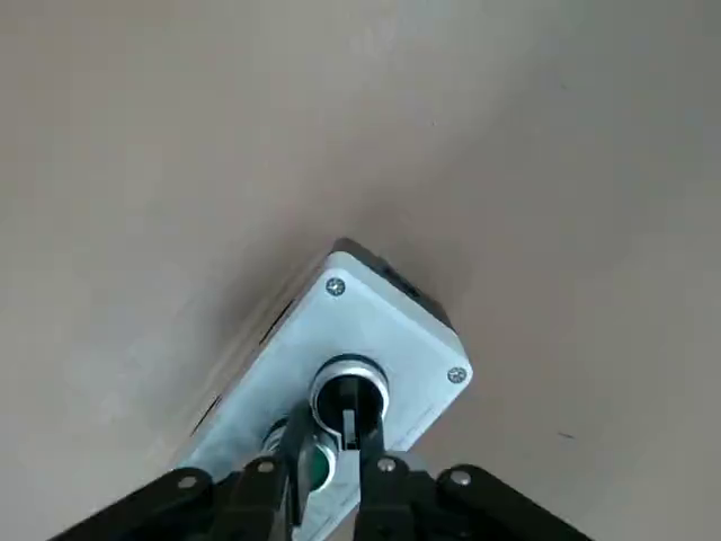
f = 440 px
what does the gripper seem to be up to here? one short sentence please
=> it seems to be reaching for the round controls on a small control box, maybe to press or turn one.
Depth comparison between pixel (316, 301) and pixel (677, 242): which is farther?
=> pixel (677, 242)
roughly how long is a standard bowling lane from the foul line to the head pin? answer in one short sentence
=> it's about 18.3 metres, or 60 feet.
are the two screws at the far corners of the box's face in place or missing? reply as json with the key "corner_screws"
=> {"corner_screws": "in place"}
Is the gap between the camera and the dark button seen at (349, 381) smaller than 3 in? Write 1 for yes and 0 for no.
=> 0
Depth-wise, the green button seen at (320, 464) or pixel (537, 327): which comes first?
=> the green button seen at (320, 464)
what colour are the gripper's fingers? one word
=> black
